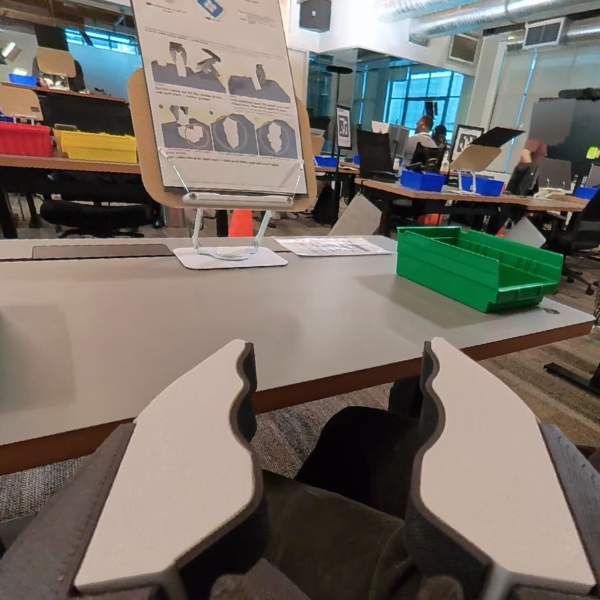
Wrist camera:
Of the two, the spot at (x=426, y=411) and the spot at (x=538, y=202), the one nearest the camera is the spot at (x=426, y=411).
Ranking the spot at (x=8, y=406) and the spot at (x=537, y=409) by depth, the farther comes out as the spot at (x=537, y=409).
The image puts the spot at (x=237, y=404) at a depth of 96 millimetres.
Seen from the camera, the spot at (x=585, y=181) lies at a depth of 4973 millimetres.
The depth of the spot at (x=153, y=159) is 803 millimetres.
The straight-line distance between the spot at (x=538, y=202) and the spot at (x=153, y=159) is 3318 millimetres.
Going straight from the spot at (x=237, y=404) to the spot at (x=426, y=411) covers 47 millimetres.
